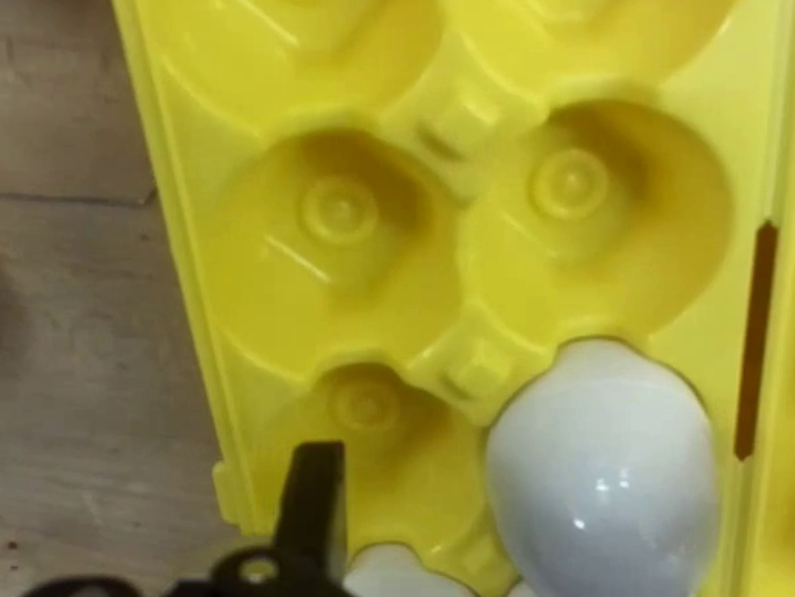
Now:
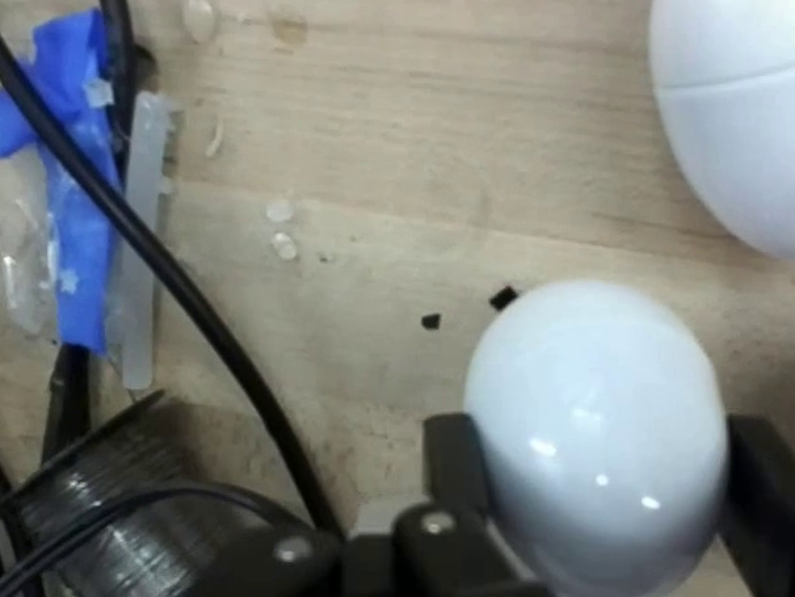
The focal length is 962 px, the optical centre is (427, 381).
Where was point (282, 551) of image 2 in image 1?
on the gripper
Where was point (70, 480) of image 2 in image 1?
out of view
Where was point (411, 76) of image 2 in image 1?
out of view
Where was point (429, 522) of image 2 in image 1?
on the gripper
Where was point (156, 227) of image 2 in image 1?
out of view
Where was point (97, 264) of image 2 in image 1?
out of view
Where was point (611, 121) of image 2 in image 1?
out of view
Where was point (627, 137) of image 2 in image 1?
out of view
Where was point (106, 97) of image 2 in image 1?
out of view
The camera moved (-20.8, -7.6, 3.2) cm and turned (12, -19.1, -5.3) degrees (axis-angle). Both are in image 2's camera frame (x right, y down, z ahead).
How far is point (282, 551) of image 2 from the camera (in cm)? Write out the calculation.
Same point in image 1: it moves with the camera, so can't triangulate
Estimated depth ≈ 11.7 cm
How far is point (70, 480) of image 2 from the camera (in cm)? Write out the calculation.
Same point in image 1: out of view, so can't triangulate
Estimated depth ≈ 21.4 cm
